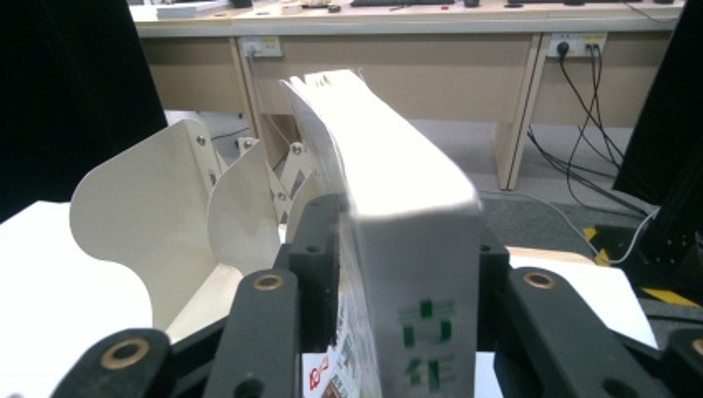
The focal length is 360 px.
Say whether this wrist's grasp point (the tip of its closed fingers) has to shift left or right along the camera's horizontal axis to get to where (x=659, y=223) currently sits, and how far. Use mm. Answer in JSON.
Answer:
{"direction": "right", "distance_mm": 1002}

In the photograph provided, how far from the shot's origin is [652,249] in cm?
120.4

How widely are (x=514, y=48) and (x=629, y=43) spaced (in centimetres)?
35.7

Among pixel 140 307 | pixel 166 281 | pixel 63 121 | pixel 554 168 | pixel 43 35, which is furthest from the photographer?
pixel 554 168

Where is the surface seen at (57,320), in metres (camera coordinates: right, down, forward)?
(-0.303, 0.125, 0.368)

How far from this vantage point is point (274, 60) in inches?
59.98

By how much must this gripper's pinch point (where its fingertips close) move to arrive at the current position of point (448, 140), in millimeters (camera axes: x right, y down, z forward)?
(560, -355, 2000)

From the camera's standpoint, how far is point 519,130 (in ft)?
4.877

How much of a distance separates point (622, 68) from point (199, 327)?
5.052 feet

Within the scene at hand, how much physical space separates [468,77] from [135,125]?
1335mm

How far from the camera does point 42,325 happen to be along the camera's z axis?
14.33 inches

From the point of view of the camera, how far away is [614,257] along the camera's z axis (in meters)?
1.250

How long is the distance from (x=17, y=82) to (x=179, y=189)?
132.9cm

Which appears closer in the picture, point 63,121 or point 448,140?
point 63,121

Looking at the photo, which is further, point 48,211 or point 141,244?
point 48,211

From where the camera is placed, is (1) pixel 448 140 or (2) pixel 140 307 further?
(1) pixel 448 140

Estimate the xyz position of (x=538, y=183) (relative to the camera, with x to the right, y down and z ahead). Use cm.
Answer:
(88.0, -7.7, 169.5)

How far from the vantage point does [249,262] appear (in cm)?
33.6

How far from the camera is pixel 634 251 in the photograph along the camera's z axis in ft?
4.125

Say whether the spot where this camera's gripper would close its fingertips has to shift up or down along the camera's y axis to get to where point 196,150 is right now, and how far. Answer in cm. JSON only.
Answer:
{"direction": "up", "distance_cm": 5.5}

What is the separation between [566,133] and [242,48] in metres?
1.761

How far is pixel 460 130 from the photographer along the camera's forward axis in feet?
7.253

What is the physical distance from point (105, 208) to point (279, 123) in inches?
64.30

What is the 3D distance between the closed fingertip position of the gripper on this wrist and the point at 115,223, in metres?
0.260

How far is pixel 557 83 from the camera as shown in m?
1.342

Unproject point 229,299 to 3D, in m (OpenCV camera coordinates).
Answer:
(-0.127, 0.104, 0.376)

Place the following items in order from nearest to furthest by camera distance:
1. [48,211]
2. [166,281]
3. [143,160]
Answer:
[143,160] < [166,281] < [48,211]
